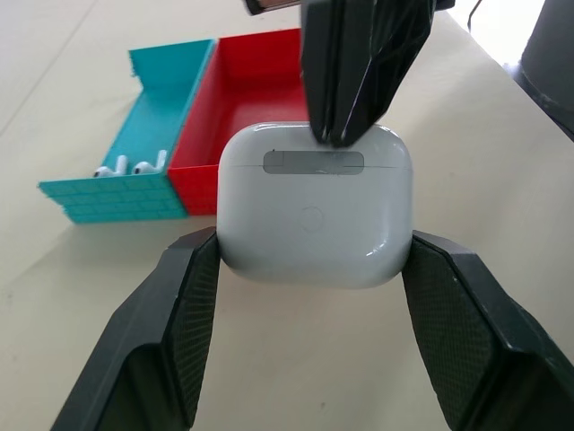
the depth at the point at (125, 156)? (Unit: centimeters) The camera is 25.8 centimeters from the point at (125, 156).
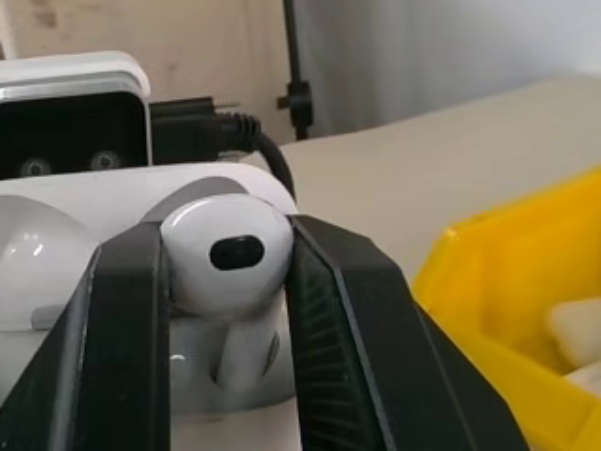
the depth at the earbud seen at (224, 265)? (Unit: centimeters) The camera is 9.3 centimeters from the earbud seen at (224, 265).
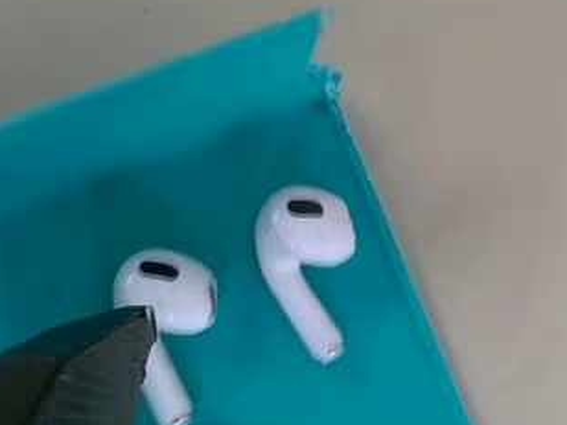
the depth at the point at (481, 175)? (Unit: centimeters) The camera is 16.1 centimeters from the point at (481, 175).
